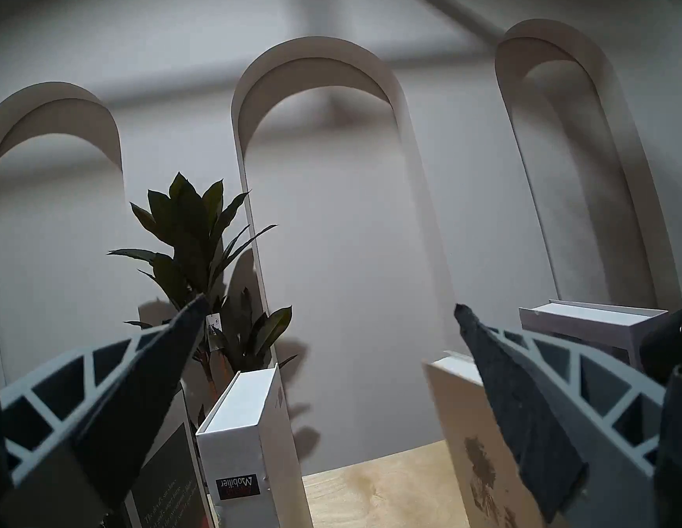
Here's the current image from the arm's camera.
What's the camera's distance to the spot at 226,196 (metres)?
Depth: 1.545 metres.

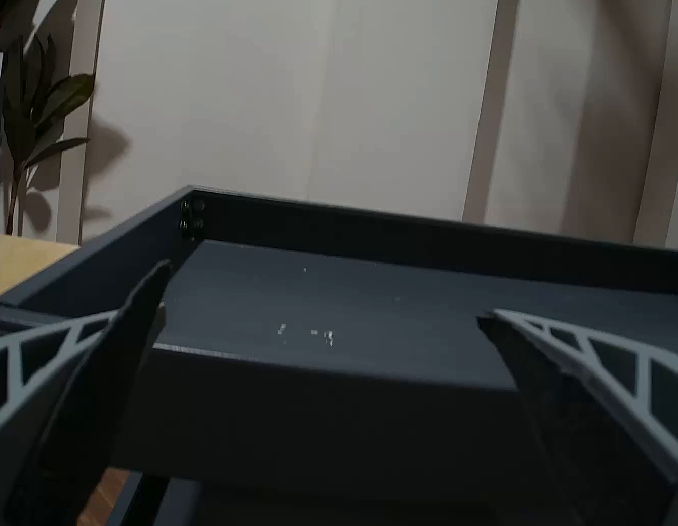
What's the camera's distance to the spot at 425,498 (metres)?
Depth: 0.212 metres.

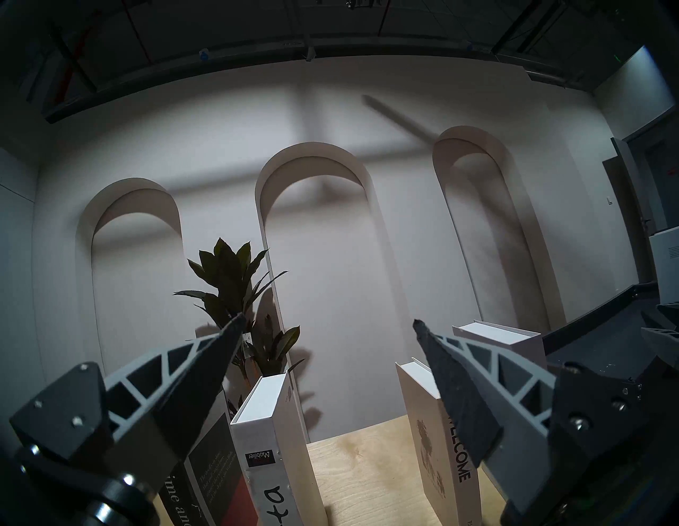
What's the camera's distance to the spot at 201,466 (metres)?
Depth: 0.249 metres.

